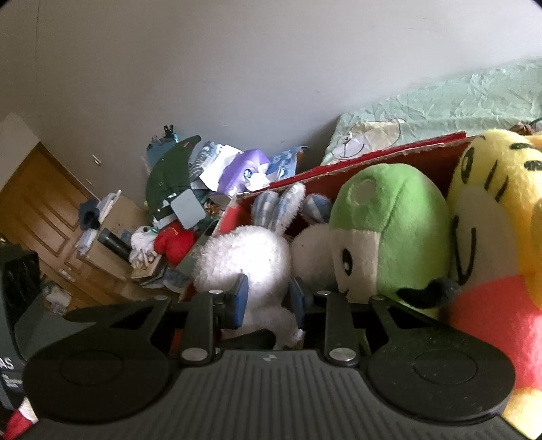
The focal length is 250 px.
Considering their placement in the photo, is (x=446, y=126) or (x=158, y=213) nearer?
(x=446, y=126)

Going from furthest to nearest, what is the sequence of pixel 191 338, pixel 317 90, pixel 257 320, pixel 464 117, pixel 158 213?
pixel 158 213 > pixel 317 90 > pixel 464 117 > pixel 257 320 > pixel 191 338

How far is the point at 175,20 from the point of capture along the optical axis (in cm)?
47.8

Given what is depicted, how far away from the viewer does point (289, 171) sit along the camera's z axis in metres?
0.562

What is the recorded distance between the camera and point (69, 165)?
160.3 cm

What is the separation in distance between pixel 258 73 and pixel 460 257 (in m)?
0.619

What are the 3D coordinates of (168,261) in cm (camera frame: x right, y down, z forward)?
(-26.7, 10.1, 62.0)

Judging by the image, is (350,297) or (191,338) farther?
(350,297)

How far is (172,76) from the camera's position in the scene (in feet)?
2.120

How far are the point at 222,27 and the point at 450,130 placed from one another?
0.543 metres

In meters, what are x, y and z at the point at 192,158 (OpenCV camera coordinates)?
(-0.206, -0.166, 0.631)

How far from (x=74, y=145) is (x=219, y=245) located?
1.788 metres

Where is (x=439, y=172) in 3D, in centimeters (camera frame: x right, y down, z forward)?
(11.9, -3.5, 14.9)

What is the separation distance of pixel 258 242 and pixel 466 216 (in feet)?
0.421

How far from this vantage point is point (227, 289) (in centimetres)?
15.5

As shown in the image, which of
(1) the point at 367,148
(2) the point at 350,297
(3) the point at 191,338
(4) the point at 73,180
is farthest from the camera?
(4) the point at 73,180

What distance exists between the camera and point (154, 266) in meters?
0.666

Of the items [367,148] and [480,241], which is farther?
[367,148]

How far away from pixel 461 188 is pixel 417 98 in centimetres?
42.9

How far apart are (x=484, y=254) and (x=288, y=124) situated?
64.8cm

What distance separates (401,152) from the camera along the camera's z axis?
0.157 meters

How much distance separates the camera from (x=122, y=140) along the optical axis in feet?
3.364

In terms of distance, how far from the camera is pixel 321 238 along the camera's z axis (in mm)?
177
